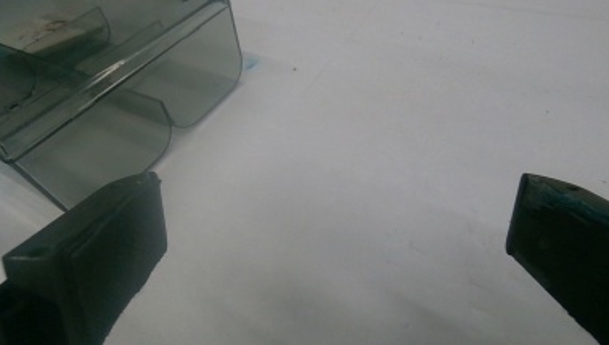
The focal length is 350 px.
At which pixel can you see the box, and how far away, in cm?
(95, 77), 13.8 cm

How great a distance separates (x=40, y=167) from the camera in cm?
12.9

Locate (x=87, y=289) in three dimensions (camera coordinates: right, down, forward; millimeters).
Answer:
(-37, 20, 60)

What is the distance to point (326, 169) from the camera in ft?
0.527

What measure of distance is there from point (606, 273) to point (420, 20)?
21.8cm

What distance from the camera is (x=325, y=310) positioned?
12.0 centimetres

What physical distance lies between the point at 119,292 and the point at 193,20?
13.8 cm

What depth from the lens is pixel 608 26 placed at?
0.712 ft

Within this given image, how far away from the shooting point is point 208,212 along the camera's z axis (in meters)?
0.151

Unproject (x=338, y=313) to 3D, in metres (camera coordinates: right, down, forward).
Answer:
(0.012, 0.048, 0.119)

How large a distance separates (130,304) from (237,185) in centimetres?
6.2

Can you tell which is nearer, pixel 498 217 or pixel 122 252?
pixel 122 252

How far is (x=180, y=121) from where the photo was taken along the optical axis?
0.183 m

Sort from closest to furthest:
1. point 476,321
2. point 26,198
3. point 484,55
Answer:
point 476,321, point 26,198, point 484,55

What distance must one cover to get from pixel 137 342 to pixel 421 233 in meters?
0.110

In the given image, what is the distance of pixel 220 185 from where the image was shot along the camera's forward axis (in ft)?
0.525

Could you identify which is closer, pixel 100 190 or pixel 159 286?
pixel 100 190

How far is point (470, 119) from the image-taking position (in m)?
0.174
